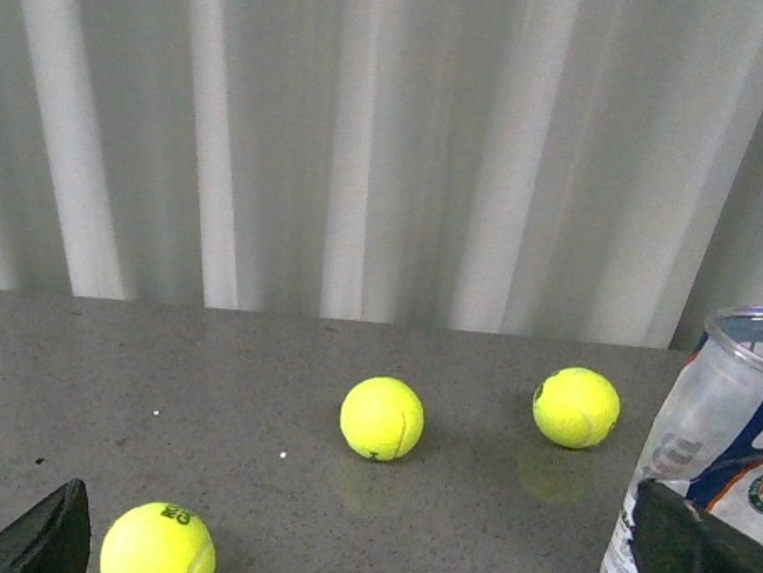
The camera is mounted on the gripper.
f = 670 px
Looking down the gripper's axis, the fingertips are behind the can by 18.9 centimetres.
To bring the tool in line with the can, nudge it right.
